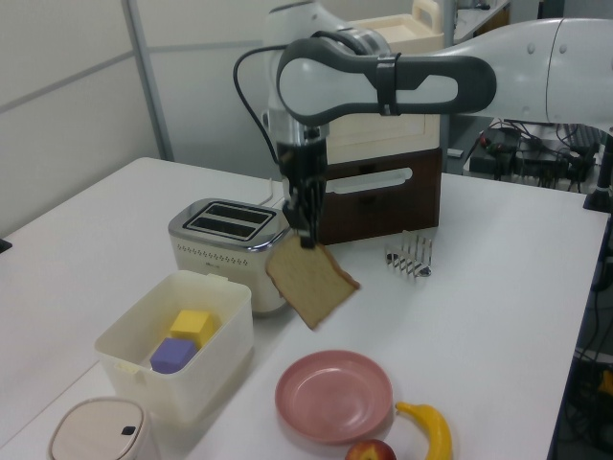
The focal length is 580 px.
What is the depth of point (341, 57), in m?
0.663
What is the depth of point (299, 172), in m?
0.856
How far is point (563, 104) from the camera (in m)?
0.603
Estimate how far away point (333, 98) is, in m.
0.672
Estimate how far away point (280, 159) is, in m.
0.868
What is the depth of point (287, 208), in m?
0.859
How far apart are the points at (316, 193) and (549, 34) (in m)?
0.416
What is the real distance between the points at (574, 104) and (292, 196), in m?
0.405
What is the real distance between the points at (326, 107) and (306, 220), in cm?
24.9
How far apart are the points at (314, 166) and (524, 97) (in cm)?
32.7
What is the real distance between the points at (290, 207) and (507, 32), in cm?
37.7
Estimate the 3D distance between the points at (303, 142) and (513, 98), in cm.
31.6
